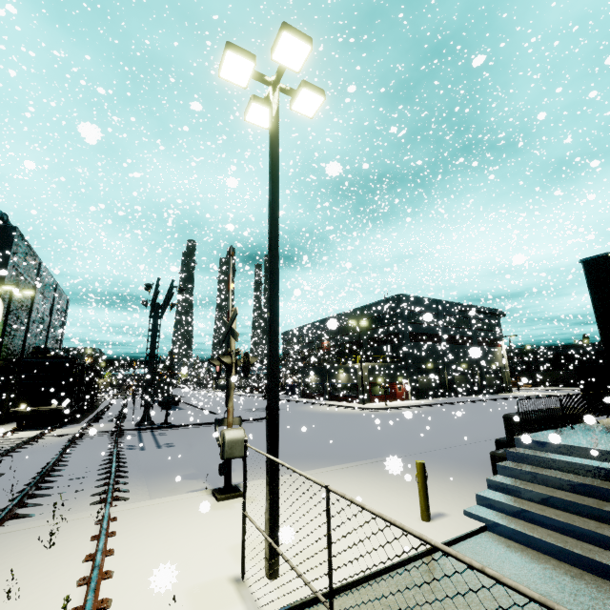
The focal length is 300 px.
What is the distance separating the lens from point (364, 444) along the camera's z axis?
51.2ft

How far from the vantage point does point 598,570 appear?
4867mm

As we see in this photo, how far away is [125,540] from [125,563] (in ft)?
3.00

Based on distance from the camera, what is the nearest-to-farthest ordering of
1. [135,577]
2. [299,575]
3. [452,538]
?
1. [299,575]
2. [135,577]
3. [452,538]

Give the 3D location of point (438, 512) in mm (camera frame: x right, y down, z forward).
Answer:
(3080, 4768, 7016)

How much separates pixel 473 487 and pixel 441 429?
1220cm

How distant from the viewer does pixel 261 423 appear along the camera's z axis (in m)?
23.9

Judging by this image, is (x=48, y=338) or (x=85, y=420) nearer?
(x=85, y=420)

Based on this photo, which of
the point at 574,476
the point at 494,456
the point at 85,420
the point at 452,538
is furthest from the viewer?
the point at 85,420

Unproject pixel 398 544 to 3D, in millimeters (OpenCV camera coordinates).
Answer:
(1751, 4470, 5688)

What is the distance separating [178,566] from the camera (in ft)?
16.9

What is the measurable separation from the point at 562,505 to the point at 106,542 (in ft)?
29.7

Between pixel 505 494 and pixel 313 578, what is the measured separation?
504 cm

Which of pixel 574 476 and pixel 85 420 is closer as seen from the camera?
pixel 574 476

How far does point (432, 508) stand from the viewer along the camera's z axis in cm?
722

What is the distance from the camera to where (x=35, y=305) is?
3000 cm

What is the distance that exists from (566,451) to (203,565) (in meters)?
8.34

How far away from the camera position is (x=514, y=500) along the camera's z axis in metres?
6.67

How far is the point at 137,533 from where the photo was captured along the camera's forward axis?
633cm

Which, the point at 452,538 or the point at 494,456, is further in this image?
the point at 494,456

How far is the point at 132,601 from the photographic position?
434 cm

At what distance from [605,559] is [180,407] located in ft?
149

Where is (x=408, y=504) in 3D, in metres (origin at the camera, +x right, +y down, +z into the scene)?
(2.53, 4.89, 7.46)
